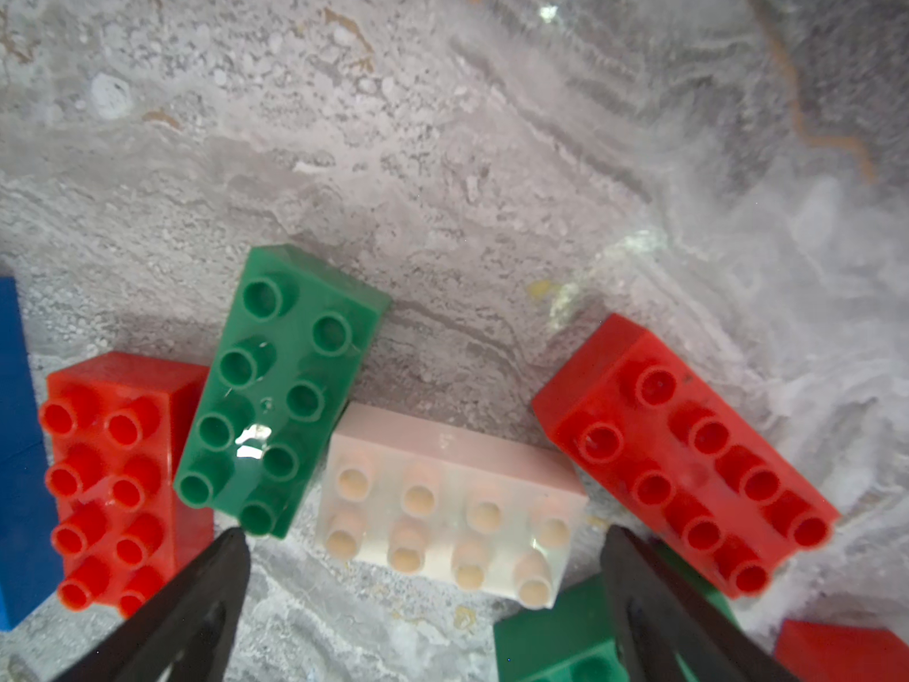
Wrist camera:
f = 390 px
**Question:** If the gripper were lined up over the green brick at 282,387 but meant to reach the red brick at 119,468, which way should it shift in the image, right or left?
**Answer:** left

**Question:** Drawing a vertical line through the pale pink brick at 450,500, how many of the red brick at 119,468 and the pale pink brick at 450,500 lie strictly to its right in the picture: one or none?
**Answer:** none

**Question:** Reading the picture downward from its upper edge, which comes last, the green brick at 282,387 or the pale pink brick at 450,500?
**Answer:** the pale pink brick

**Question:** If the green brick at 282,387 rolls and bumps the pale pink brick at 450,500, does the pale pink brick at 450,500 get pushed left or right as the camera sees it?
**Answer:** right

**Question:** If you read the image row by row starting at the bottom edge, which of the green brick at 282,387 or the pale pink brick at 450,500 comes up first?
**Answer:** the pale pink brick

